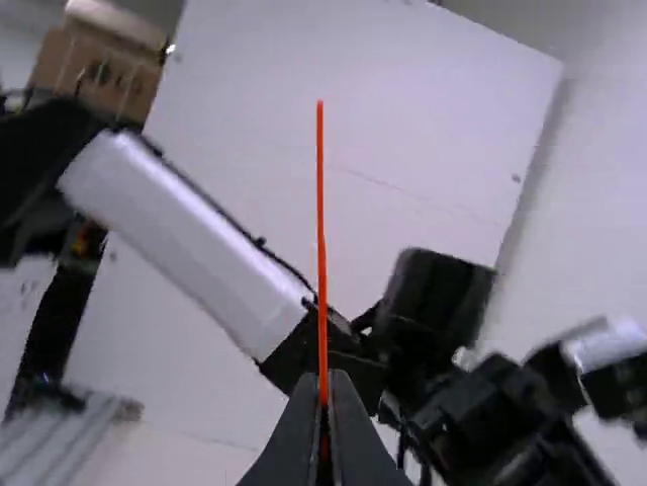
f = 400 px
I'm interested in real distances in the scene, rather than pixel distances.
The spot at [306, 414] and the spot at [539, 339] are 775 millimeters apart.
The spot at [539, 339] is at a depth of 722 millimeters.
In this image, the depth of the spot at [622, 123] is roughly 697 millimeters.
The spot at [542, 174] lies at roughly 837 millimeters from the camera.
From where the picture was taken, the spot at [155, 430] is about 760 millimeters away.
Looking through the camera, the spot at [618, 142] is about 692 millimeters away.
